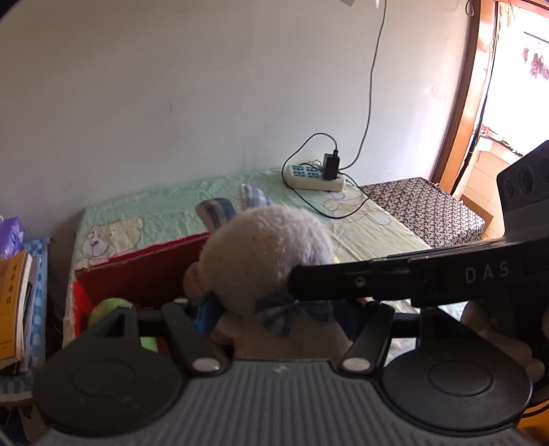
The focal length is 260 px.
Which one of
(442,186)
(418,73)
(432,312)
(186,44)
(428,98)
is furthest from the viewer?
(442,186)

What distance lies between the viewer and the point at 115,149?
1.670 ft

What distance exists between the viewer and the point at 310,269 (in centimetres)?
12.1

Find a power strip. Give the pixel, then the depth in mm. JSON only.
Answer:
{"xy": [316, 177], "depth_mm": 713}

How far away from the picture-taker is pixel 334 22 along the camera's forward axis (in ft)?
1.89

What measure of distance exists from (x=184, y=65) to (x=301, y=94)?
35.7 cm

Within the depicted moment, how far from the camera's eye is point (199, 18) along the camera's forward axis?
0.42m

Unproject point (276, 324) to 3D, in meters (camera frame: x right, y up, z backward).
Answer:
(-0.003, -0.047, -0.121)

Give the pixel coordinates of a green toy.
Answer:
(110, 309)

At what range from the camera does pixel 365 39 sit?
0.66m

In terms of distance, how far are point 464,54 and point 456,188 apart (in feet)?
3.23

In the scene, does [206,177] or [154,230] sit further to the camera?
[206,177]

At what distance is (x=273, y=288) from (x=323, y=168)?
0.62m

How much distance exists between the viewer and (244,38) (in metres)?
0.51

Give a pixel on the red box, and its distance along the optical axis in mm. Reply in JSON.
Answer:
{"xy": [144, 271], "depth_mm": 278}

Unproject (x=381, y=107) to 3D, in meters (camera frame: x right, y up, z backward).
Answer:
(0.383, 0.476, -0.873)

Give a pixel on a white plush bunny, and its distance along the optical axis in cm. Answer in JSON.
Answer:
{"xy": [268, 250], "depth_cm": 12.0}

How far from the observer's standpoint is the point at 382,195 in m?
1.04

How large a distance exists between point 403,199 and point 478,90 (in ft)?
3.26

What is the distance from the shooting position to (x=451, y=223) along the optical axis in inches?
36.91

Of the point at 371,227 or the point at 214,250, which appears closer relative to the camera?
the point at 214,250
